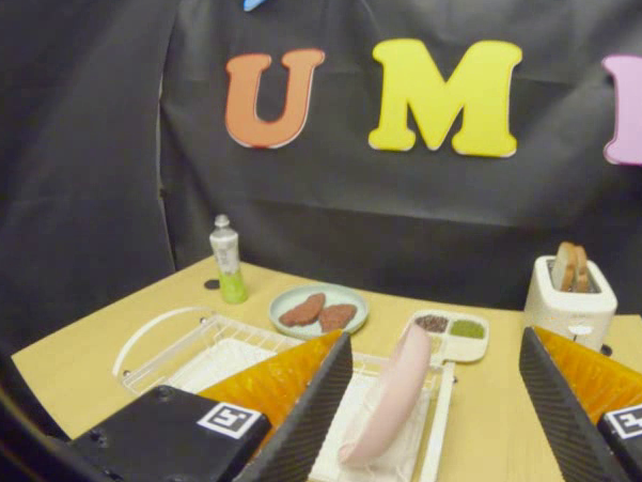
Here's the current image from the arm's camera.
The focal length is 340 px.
### 120cm — is point (x=237, y=364) closer than that to the camera? True or false?
true

### What's the depth of point (x=460, y=133) in this frame?
70.1cm

### How far apart are point (x=222, y=360) and point (x=565, y=100) in real space, point to point?
93.3cm

### How far is point (x=222, y=360) from me, looking through this camera?
54.9cm

### How far is point (x=565, y=100) from me, looking through this camera?
56.6cm

### I want to know how far point (x=576, y=203) is from the camera.
62.4cm

